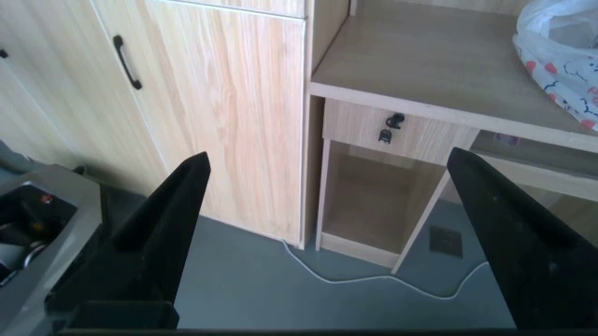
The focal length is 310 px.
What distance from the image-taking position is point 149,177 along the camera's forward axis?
1.037 metres

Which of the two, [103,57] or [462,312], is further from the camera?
[462,312]

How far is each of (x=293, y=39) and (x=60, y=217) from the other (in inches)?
37.87

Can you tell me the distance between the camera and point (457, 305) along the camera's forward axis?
1.016m

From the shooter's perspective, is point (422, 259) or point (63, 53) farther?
point (422, 259)

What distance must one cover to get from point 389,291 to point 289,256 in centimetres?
35.8

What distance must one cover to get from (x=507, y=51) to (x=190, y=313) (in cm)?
111.3

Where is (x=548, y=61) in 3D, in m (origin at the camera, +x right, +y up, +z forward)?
(0.448, 0.209, 0.558)

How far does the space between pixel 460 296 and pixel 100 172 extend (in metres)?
1.327

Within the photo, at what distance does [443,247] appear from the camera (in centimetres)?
113.5

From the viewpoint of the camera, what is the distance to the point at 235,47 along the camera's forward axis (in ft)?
1.894

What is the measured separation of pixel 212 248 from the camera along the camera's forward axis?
1121 millimetres

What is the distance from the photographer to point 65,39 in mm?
694

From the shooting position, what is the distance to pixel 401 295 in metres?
1.033

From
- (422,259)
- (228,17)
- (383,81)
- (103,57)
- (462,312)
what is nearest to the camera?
(228,17)

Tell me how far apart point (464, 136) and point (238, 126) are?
0.480 metres

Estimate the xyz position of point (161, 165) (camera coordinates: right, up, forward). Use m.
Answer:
(-0.429, 0.033, 0.956)

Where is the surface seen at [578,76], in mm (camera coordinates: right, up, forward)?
(465, 169, 517)

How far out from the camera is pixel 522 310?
0.088 metres

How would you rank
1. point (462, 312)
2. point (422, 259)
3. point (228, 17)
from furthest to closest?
1. point (422, 259)
2. point (462, 312)
3. point (228, 17)

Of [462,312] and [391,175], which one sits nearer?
[462,312]

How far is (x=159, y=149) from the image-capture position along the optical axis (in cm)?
89.5

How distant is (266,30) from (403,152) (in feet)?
1.198
